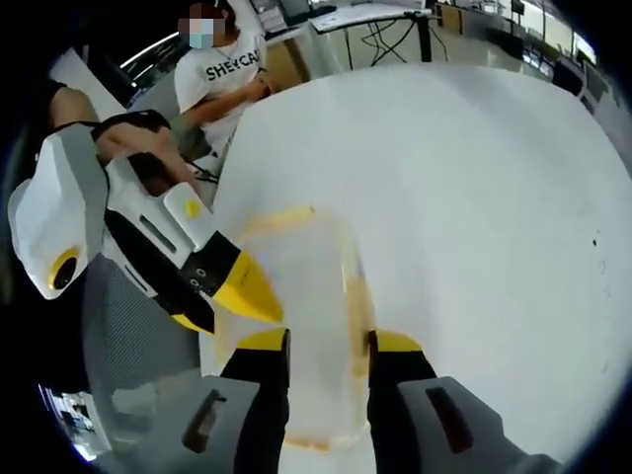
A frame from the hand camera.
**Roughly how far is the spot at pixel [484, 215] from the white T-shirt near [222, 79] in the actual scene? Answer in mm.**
804 mm

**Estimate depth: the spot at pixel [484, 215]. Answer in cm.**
18 cm

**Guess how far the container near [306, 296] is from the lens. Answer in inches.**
8 in

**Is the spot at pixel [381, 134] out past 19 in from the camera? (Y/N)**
N

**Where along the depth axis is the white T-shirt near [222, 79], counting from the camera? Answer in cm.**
49 cm

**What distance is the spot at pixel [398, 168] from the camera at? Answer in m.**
0.23 m

